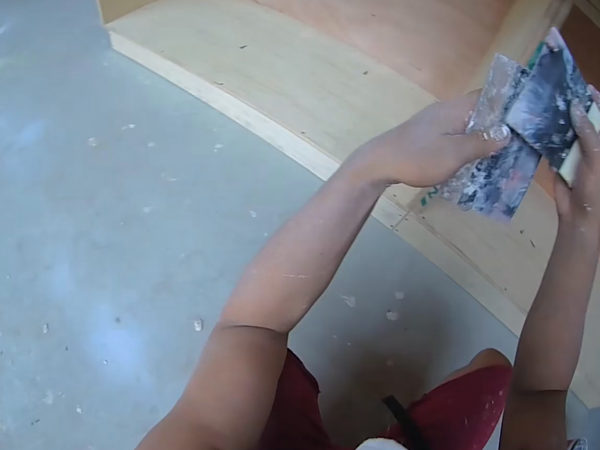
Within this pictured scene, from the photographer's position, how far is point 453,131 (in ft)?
0.713

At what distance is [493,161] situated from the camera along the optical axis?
0.243 meters

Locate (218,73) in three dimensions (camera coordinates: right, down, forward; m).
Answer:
(-0.258, -0.501, 0.959)

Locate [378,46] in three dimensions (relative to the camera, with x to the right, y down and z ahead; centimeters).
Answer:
(33.5, -68.7, 110.7)

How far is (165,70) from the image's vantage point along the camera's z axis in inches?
39.88

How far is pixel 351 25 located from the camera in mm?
1099

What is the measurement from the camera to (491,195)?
263 mm

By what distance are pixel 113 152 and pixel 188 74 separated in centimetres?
38.9

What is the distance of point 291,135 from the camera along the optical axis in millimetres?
895

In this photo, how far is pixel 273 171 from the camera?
829mm

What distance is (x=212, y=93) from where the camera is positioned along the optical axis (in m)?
0.968

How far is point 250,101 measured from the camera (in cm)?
92.4

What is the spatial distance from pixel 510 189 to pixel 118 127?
105.3 centimetres

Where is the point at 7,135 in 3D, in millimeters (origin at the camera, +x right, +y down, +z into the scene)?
(-1018, -310, 755)
